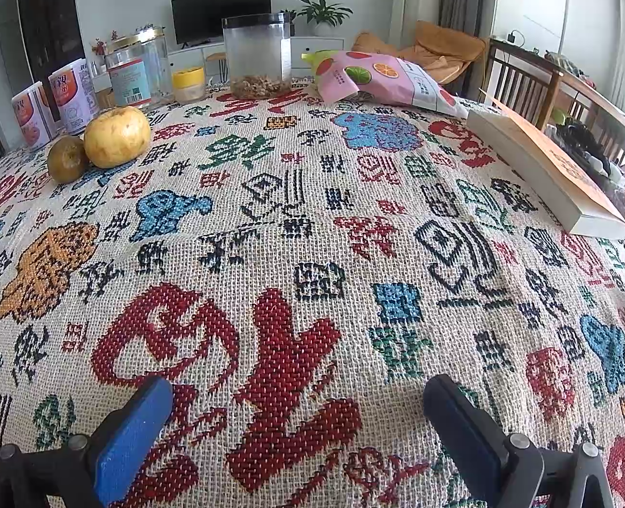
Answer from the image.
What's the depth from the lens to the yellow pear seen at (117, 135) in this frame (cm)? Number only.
20.1
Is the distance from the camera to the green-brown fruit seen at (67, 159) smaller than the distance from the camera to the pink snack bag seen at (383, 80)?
Yes
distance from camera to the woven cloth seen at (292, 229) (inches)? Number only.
6.2
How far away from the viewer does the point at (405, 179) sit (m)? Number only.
0.205
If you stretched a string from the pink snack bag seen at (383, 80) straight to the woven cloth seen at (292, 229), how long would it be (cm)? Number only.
24.8
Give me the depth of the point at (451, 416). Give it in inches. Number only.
3.0
